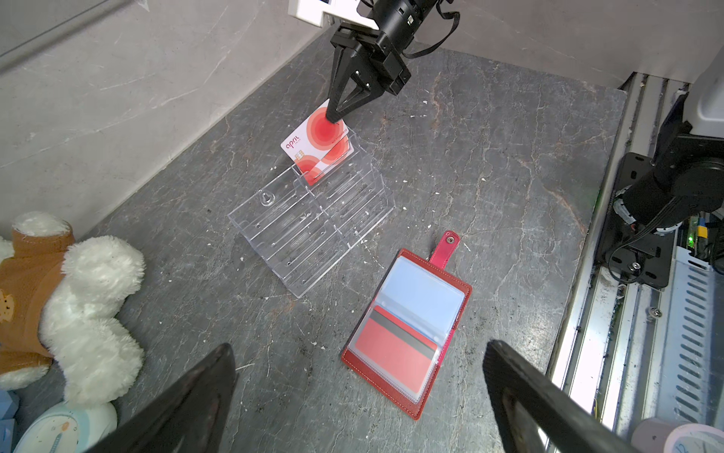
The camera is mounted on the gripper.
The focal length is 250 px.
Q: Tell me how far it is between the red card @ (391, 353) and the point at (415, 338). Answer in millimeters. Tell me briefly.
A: Straight line: 34 millimeters.
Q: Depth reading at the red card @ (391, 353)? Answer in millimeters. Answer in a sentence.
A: I'd say 300 millimeters.
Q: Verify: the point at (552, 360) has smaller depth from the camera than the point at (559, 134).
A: Yes.
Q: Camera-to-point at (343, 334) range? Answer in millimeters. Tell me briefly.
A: Somewhere near 326 millimeters.
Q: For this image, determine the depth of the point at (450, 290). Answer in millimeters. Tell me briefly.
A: Roughly 328 millimeters from the viewpoint.
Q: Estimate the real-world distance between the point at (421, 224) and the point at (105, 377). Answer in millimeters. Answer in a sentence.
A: That's roughly 430 millimeters.
